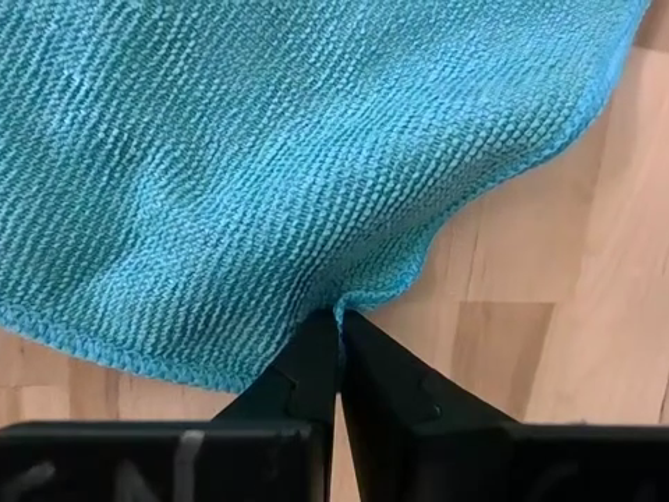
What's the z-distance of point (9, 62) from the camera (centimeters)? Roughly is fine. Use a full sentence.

The distance between the lens and point (9, 62) is 8 cm.

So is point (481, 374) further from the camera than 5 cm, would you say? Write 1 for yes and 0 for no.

1

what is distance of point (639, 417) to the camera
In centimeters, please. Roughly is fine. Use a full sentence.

From the viewpoint of this photo, point (639, 417) is 15 cm away.

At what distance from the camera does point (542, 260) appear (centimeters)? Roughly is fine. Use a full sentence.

From the viewpoint of this photo, point (542, 260) is 13 cm away.

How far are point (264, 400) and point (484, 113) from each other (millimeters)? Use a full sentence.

A string stretched from point (264, 400) to point (484, 113) would measure 75 mm.

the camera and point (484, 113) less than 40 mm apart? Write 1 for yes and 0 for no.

0

